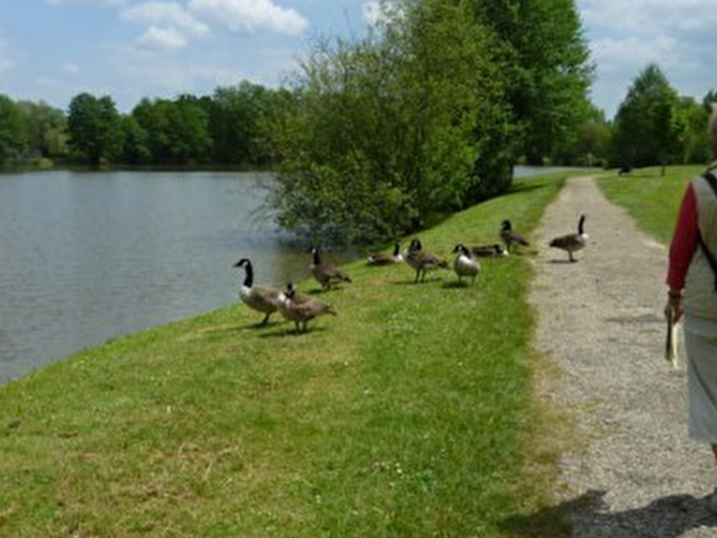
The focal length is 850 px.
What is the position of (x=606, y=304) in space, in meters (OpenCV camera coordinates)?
(4.15, 0.59, 14.45)

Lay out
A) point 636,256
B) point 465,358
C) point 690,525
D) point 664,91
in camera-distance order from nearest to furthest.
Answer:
point 690,525
point 465,358
point 636,256
point 664,91

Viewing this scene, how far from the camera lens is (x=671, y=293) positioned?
19.2 ft

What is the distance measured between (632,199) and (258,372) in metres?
31.9

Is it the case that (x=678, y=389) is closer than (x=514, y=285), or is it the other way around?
(x=678, y=389)

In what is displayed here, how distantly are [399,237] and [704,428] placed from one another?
30.3 m

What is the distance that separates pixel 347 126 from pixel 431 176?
167 inches

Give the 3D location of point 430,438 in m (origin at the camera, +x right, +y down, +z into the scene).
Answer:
(0.66, 1.56, 7.90)

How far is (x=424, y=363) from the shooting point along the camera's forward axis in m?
10.8

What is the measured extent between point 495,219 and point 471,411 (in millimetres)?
24519

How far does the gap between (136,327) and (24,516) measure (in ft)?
48.5

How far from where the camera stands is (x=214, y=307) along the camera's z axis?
24.1m

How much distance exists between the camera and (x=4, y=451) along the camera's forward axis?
8.73 metres

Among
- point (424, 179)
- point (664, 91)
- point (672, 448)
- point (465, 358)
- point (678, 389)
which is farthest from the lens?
point (664, 91)

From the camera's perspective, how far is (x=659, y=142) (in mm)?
73759

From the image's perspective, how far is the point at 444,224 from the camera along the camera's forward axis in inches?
1440

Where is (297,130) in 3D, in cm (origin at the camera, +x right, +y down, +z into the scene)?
(-264, -603, 3657)

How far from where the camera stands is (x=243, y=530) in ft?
20.9

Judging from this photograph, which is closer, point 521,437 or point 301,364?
point 521,437

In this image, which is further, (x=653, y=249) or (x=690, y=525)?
(x=653, y=249)

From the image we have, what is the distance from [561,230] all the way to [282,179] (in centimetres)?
1415

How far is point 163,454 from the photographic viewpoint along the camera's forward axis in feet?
26.6

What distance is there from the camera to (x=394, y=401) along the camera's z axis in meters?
9.22
